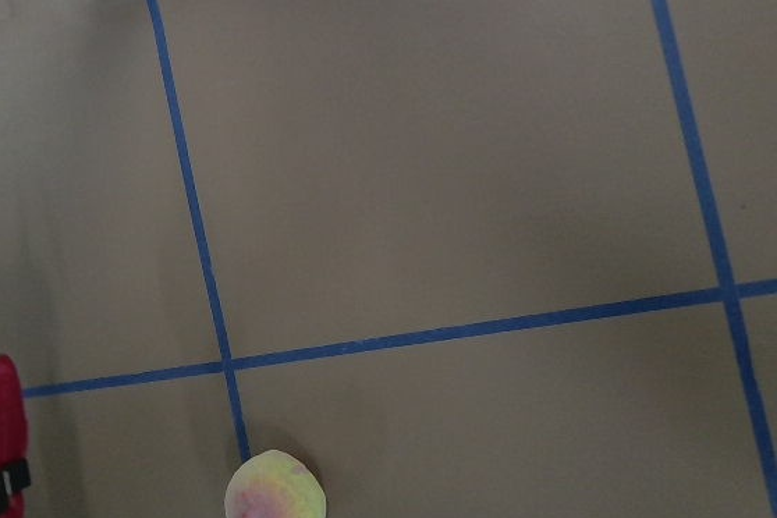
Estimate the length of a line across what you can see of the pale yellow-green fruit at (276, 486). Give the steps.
True span ≈ 7.1 cm
Opposite edges: (229, 486), (319, 486)
Apparent span = 319 - 229 = 90 px
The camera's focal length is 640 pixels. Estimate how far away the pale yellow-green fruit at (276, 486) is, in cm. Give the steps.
Distance = focal length × true span / apparent span = 640 × 7.1 / 90 = 50.5 cm
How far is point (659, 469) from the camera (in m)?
0.459
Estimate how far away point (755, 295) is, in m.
0.440
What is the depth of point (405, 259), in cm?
51.4
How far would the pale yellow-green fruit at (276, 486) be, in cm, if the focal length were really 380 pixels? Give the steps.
Distance = focal length × true span / apparent span = 380 × 7.1 / 90 = 30.0 cm
